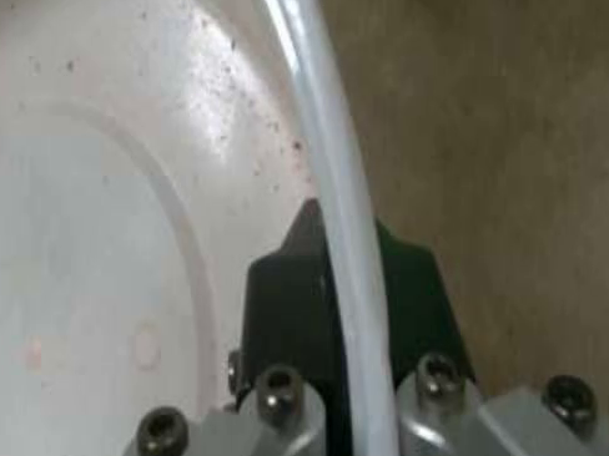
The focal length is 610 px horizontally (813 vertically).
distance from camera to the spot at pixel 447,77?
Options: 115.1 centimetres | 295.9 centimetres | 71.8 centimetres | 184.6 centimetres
71.8 centimetres

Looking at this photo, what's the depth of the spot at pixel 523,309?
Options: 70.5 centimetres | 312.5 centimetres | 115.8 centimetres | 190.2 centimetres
70.5 centimetres

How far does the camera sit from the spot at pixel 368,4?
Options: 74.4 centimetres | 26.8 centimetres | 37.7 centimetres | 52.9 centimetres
74.4 centimetres

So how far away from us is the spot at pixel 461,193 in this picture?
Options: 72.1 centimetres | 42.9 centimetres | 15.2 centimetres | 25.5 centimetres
72.1 centimetres

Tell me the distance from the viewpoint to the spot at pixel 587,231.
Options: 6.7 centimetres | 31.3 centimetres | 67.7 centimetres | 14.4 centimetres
67.7 centimetres

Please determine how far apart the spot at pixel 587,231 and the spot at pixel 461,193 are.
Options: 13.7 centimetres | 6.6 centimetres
13.7 centimetres

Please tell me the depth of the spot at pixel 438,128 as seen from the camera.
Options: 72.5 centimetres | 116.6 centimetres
72.5 centimetres

